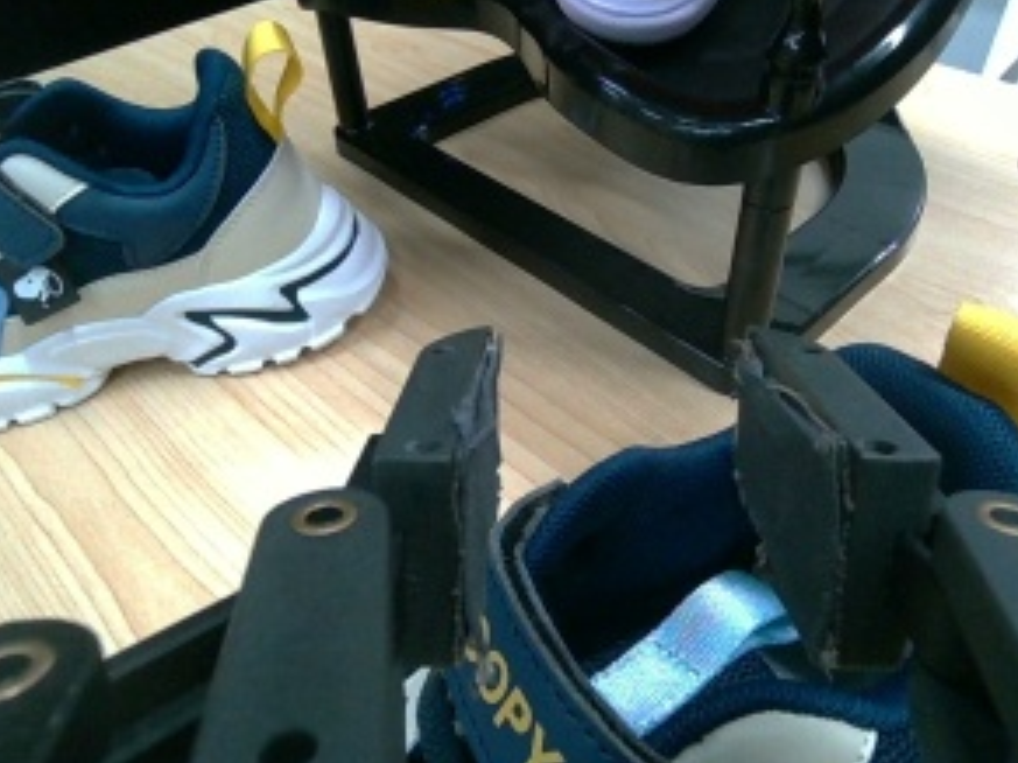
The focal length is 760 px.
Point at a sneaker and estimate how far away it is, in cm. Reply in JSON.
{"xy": [127, 232], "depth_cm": 24.3}
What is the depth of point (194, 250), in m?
0.26
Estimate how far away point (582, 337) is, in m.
0.30
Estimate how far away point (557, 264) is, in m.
0.32
